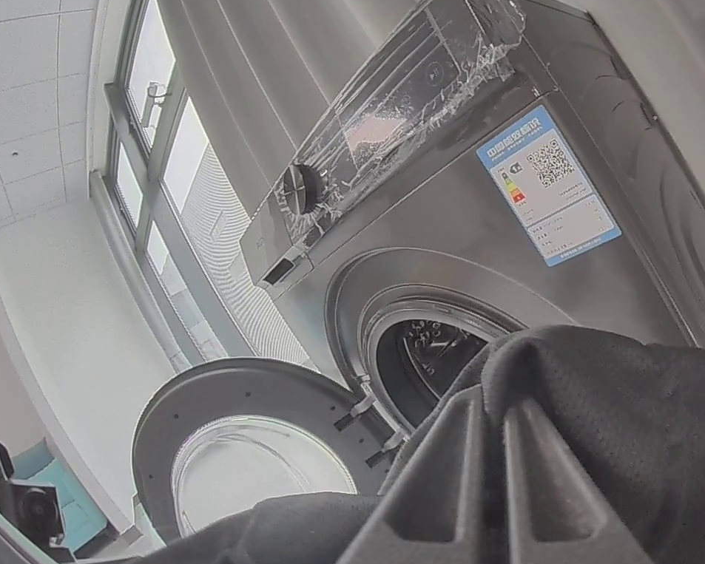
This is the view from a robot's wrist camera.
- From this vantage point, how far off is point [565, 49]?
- 26.8 cm.
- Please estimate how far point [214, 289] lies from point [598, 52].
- 278.5 cm.
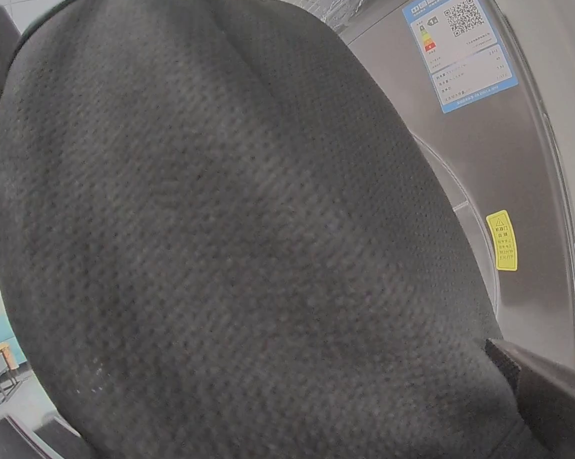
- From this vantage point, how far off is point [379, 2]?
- 18.2 cm.
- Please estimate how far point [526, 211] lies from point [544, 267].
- 5.1 cm.
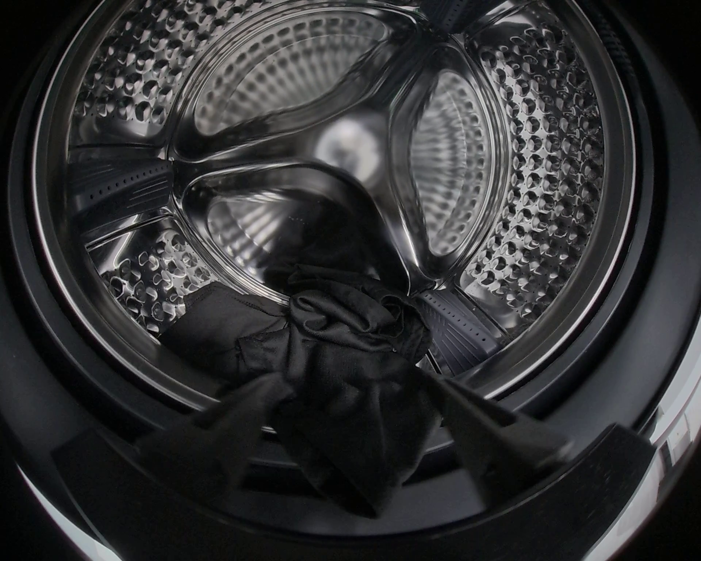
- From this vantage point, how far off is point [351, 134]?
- 17.9 cm.
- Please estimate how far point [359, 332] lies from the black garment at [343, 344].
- 1.5 cm.
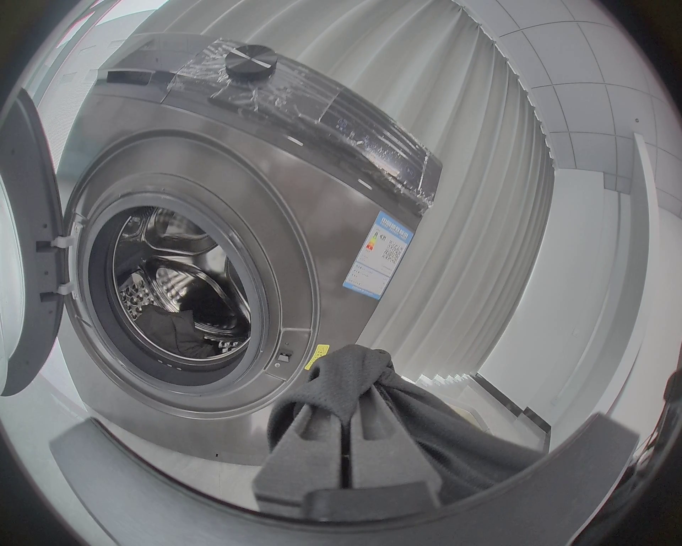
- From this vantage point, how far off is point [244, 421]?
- 26.7 cm.
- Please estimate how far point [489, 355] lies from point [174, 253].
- 269.8 cm.
